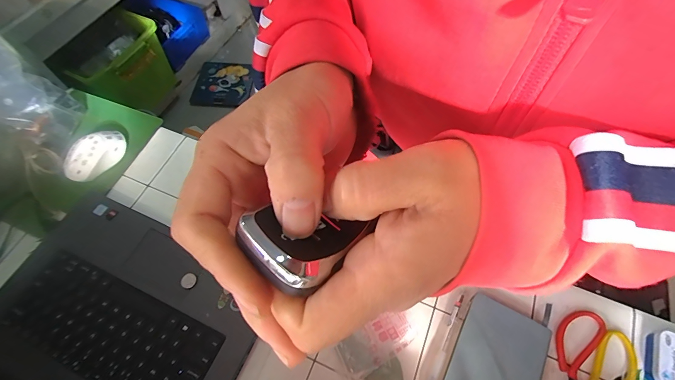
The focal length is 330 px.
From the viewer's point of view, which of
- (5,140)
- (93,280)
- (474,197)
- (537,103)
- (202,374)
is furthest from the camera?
(5,140)

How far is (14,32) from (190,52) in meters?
0.669

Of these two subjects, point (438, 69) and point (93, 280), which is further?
point (93, 280)

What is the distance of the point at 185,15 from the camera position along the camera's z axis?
1.474 m

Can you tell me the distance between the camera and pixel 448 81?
0.541 feet

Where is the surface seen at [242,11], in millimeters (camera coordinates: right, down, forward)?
(-484, -907, 1664)

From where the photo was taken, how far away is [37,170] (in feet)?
1.597

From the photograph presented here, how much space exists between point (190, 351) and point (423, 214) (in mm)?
394

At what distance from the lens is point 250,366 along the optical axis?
1.299 feet

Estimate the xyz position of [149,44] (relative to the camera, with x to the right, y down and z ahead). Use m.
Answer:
(-0.673, -0.523, 1.174)

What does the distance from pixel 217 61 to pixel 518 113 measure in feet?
5.581

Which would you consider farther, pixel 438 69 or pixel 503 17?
pixel 438 69

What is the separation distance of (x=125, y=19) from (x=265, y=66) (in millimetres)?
1420

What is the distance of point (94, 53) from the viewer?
111.1 cm

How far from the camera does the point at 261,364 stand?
1.307ft

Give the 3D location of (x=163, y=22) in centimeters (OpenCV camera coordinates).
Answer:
(-70.4, -67.8, 132.3)

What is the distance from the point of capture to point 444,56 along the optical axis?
6.18 inches

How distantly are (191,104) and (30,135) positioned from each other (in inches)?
41.33

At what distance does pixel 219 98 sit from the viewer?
57.98 inches

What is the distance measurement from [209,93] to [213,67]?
0.177m

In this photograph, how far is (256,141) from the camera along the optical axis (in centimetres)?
13.3

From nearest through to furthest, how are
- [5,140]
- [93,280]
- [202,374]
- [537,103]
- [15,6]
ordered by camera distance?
[537,103] < [202,374] < [93,280] < [5,140] < [15,6]

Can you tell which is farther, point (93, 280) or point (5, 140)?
point (5, 140)
